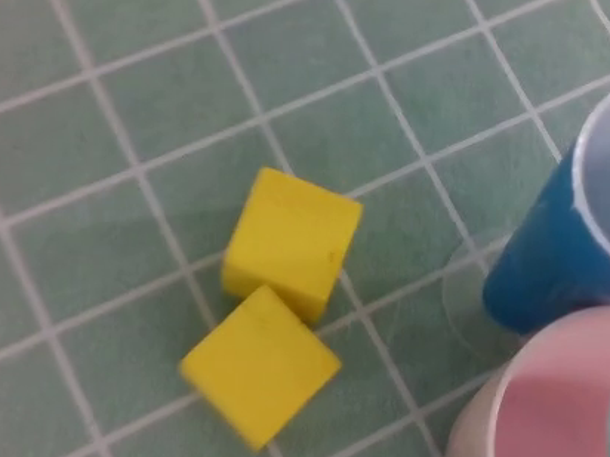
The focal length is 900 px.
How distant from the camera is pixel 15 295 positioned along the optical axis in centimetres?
30.7

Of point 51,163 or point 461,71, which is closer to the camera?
point 51,163

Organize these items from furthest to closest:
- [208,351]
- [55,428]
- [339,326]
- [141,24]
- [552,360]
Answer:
[141,24], [339,326], [55,428], [208,351], [552,360]

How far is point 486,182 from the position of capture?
34.3 cm

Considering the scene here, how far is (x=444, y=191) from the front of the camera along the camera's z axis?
1.113ft

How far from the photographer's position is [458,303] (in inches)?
12.77

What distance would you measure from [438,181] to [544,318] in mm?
82

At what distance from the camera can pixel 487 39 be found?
36.5cm

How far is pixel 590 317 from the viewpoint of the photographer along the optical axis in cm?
21.6

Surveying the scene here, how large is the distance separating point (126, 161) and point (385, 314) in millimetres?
107

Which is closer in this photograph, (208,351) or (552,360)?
(552,360)

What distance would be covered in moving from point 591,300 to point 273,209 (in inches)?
4.17

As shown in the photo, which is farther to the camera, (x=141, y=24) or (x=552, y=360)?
(x=141, y=24)

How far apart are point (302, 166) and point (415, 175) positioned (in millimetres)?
43

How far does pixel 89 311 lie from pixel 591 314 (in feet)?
0.555

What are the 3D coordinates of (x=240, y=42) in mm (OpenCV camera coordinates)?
(-24, -71, 350)

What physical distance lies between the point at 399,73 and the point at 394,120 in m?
0.021

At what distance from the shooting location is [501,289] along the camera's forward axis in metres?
0.297

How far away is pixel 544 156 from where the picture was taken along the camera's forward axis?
350 millimetres

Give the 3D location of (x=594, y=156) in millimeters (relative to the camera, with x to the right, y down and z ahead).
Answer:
(78, -20, 241)

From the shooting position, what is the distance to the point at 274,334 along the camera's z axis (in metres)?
0.276

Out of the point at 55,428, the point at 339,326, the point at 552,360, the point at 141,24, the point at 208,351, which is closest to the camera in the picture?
the point at 552,360

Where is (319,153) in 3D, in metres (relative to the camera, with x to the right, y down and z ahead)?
(0.005, -0.028, 0.338)
